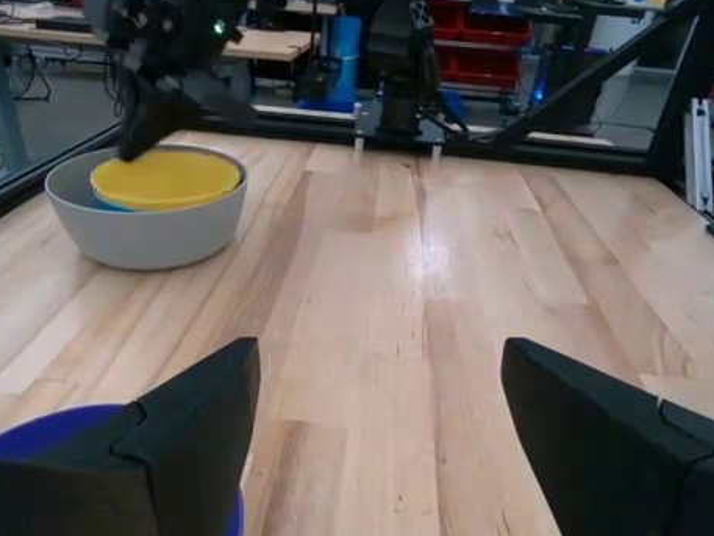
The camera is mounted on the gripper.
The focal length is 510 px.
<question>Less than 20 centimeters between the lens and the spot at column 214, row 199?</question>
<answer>No.</answer>
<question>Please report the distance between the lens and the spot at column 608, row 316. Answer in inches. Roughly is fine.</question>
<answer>16 inches.</answer>
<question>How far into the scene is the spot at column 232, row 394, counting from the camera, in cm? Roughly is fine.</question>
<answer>9 centimeters.</answer>
